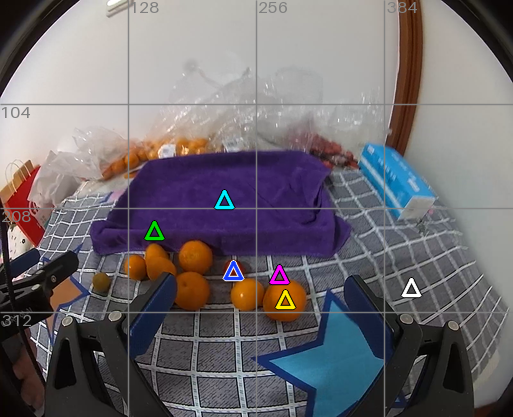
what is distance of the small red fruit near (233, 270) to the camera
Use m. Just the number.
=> 0.210
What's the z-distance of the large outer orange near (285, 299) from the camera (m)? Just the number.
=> 0.166
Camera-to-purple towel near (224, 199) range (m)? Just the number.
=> 0.315
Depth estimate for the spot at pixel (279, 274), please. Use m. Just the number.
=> 0.221
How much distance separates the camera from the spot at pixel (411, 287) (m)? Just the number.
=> 0.187
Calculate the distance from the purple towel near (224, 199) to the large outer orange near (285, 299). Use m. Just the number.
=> 0.198
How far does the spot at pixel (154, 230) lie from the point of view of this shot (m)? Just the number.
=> 0.225
